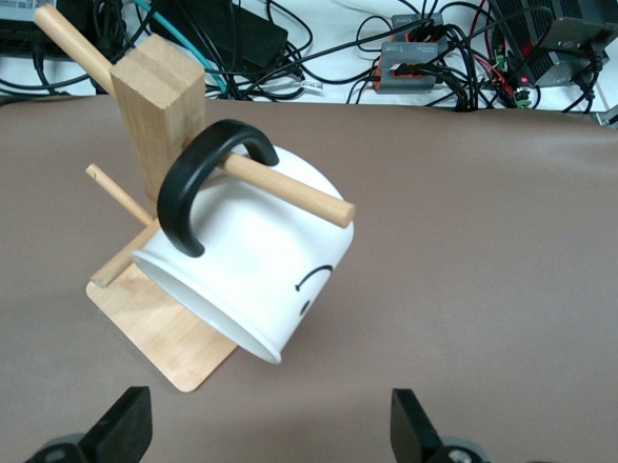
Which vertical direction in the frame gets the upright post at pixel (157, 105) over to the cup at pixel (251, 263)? down
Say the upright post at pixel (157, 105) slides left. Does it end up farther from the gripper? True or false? true
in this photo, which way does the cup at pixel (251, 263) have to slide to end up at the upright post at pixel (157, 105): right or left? left
